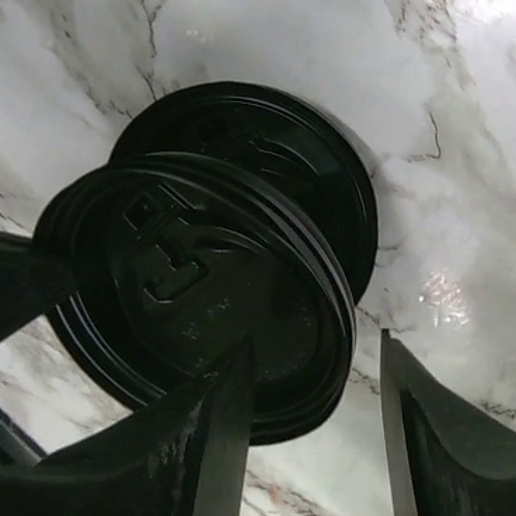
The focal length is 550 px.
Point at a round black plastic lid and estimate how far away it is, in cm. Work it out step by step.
Position in the image: (255, 128)
Edges: (156, 103), (376, 230)
Span in pixels = √((376 − 156)² + (230 − 103)²) = 254 px
True span ≈ 8.0 cm
Depth = focal length × true span ÷ span in pixels = 550 × 8.0 ÷ 254 = 17.3 cm
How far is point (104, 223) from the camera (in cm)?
15.5
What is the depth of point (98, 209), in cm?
15.0
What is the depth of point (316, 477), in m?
0.25
